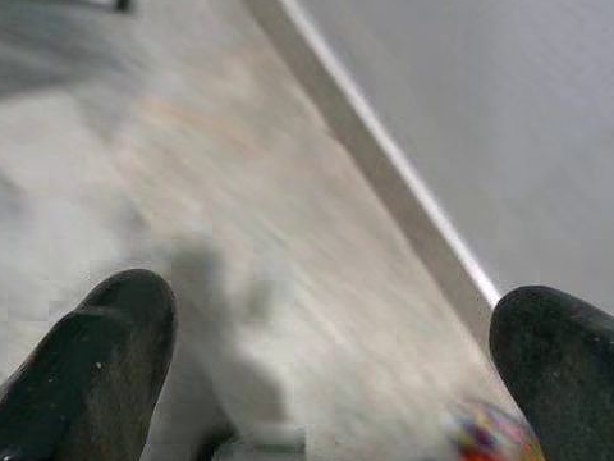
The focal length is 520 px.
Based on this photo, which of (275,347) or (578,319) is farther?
(275,347)

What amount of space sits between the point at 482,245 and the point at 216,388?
36.4cm

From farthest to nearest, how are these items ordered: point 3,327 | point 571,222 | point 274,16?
point 274,16
point 3,327
point 571,222

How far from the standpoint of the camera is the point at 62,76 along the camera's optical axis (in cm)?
77.8

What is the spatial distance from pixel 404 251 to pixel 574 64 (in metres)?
0.371

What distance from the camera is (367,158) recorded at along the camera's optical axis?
2.378 feet

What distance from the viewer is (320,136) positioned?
76.6cm

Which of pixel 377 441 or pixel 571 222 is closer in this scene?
pixel 571 222

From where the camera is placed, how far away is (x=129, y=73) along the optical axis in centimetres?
78.2

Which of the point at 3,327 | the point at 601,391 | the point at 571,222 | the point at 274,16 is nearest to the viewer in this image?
the point at 601,391

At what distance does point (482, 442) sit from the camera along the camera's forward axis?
66.5cm

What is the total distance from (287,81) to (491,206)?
1.244 ft

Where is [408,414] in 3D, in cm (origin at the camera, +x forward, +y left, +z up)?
(66.3, -13.1, -23.7)

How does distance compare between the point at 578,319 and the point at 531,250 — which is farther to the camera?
the point at 531,250

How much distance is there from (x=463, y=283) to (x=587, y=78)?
1.075 feet

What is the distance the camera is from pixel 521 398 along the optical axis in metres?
0.091

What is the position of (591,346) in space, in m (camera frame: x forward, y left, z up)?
(0.072, -0.040, -0.016)

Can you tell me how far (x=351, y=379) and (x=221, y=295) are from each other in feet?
0.653

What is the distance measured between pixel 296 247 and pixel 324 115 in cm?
20.6

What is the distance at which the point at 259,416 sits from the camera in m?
0.633

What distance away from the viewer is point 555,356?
81 millimetres

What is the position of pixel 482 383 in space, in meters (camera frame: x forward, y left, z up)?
(0.691, -0.235, -0.205)

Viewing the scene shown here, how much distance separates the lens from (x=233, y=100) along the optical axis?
77.4 centimetres
